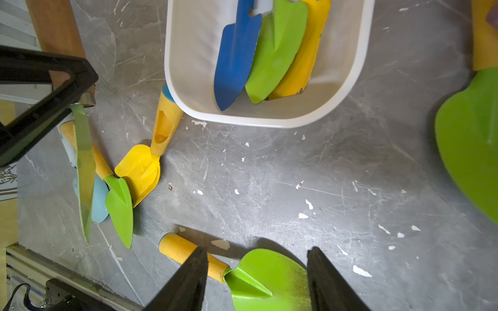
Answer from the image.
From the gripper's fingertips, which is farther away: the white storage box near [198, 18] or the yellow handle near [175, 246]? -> the white storage box
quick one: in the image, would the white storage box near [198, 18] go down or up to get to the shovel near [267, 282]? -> down
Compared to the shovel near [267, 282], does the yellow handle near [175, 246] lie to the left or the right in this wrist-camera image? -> left
